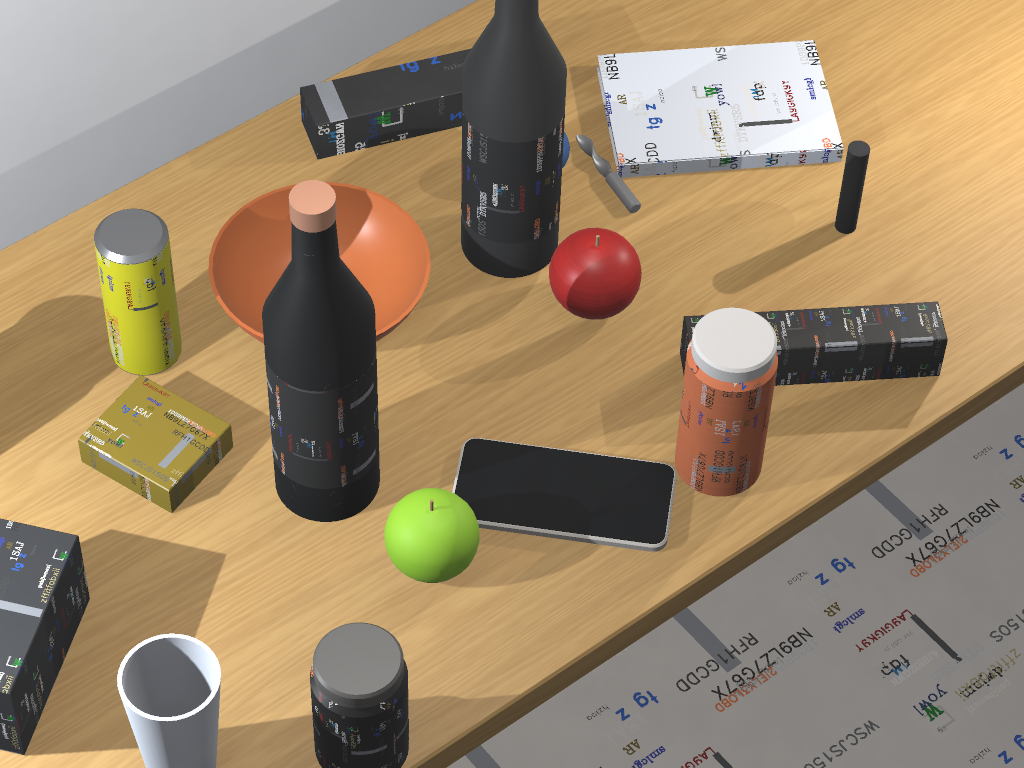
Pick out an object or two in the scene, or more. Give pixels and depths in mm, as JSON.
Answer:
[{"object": "can", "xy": [138, 291], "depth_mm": 1918}, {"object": "jar", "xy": [726, 401], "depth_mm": 1846}]

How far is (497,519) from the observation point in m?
1.91

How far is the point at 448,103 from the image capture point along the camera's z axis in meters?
2.14

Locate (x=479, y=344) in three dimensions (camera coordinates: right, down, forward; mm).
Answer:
(-25, -30, 2024)

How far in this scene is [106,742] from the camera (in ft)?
5.90

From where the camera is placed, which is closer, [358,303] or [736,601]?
[358,303]

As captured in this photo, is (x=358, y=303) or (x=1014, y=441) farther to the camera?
(x=1014, y=441)

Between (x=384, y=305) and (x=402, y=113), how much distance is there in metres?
0.18

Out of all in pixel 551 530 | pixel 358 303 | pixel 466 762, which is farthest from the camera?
pixel 466 762

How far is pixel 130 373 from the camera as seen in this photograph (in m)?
1.99

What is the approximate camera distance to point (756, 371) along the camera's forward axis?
1.83 metres

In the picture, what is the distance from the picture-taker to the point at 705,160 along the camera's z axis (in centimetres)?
213.1

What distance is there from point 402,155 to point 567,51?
0.594 ft

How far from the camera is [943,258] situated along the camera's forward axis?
2088mm

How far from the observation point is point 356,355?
1.79 m

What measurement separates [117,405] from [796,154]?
1.917 ft

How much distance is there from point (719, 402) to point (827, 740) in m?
0.84

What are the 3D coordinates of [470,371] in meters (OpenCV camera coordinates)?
(-0.031, -0.009, 2.007)
